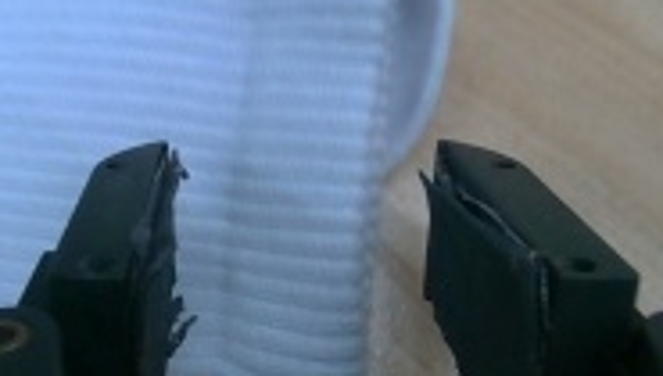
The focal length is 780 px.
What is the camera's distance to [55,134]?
0.106 m

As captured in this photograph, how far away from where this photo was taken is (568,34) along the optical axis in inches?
5.37

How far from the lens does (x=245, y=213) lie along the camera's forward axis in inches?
4.46

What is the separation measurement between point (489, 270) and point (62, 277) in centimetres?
4.3

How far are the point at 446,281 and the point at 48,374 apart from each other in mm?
50

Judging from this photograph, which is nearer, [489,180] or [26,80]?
[489,180]

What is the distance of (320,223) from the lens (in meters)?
0.118

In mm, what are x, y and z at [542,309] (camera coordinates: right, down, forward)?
(19, 11, 74)

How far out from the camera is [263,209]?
0.117m

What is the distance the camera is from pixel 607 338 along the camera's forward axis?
0.074m

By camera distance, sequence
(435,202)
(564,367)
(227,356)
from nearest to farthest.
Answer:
(564,367) < (435,202) < (227,356)

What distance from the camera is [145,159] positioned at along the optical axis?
3.57 inches

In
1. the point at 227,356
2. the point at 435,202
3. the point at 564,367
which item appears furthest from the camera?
the point at 227,356

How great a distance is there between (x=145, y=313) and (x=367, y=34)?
0.066 m

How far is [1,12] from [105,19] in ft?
0.070

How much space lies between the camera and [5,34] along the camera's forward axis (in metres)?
0.120

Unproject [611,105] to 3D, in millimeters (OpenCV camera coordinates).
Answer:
(45, -14, 133)

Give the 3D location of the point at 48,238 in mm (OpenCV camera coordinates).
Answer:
(-37, 7, 99)

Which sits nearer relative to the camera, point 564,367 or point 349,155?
point 564,367

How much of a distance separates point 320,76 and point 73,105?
0.039m

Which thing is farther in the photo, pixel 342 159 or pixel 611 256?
pixel 342 159

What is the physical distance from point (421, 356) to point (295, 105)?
42 mm

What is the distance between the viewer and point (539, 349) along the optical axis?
0.244 feet
